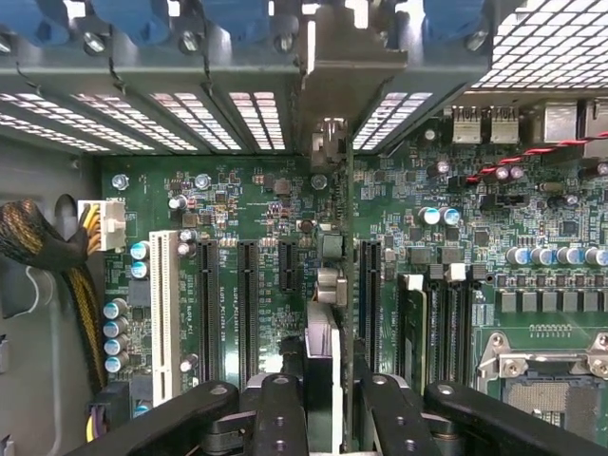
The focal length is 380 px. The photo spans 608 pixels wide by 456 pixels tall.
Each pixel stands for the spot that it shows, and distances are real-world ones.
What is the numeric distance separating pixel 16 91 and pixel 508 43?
0.137 meters

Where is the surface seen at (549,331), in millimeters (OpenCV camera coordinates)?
(129, 51, 193)

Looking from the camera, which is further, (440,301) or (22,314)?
(440,301)

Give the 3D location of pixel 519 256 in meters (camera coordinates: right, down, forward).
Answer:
(0.108, 0.012, 0.185)

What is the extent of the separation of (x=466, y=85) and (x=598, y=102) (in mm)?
112

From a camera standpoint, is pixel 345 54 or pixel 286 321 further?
pixel 286 321

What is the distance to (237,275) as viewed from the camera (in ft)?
0.626

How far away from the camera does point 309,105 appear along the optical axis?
0.106m

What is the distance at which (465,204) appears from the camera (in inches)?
7.51

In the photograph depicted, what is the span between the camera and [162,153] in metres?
0.184

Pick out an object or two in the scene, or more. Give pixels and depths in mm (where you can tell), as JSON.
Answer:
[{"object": "gpu", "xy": [330, 286]}, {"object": "green motherboard", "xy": [238, 199], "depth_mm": 190}]

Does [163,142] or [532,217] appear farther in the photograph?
[532,217]

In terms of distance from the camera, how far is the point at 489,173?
165mm

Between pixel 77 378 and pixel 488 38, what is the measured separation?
0.694 ft

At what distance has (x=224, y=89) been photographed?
0.302 feet

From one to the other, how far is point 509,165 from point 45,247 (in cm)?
20.3

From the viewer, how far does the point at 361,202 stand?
0.190 metres

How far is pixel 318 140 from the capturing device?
0.139 m
